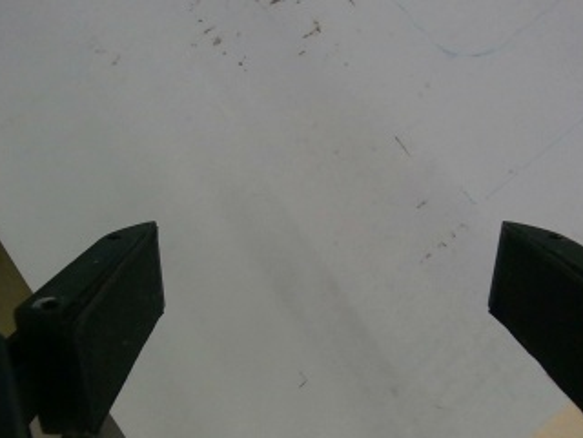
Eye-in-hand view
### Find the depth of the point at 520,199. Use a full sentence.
Relative to the camera, the point at 520,199 sits at a depth of 9.8 in.

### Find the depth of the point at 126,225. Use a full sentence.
Relative to the camera, the point at 126,225 sits at a depth of 9.6 in.

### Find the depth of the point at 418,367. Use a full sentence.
Relative to the camera, the point at 418,367 sits at a depth of 9.2 in.

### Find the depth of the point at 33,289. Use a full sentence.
Relative to the camera, the point at 33,289 sits at a depth of 9.3 in.

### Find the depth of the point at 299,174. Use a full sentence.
Relative to the camera, the point at 299,174 sits at a depth of 9.8 in.

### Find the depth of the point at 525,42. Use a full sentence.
Relative to the camera, the point at 525,42 sits at a depth of 10.5 in.

